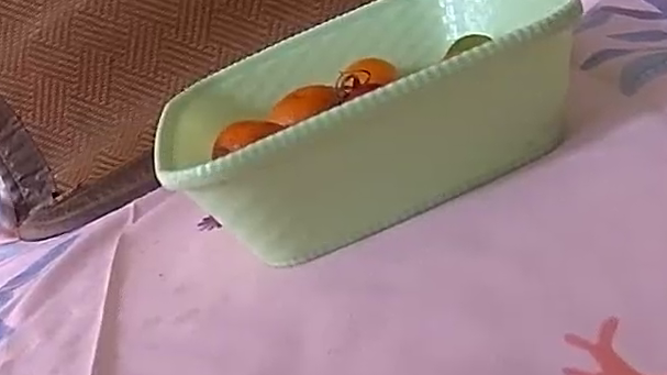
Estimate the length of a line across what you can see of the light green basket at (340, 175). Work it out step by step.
Physical size: about 14.9 cm
Opposite edges: (191, 195), (572, 32)
Apparent size = sqrt((572 - 191)^2 + (195 - 32)^2) = 414 px
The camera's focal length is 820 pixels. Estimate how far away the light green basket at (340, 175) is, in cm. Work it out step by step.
Depth = focal length * physical size / apparent size = 820 * 14.9 / 414 = 29.5 cm
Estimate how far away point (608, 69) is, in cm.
34.4
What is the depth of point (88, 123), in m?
0.563
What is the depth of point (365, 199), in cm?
29.5
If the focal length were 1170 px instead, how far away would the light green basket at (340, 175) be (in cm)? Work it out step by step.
Depth = focal length * physical size / apparent size = 1170 * 14.9 / 414 = 42.1 cm
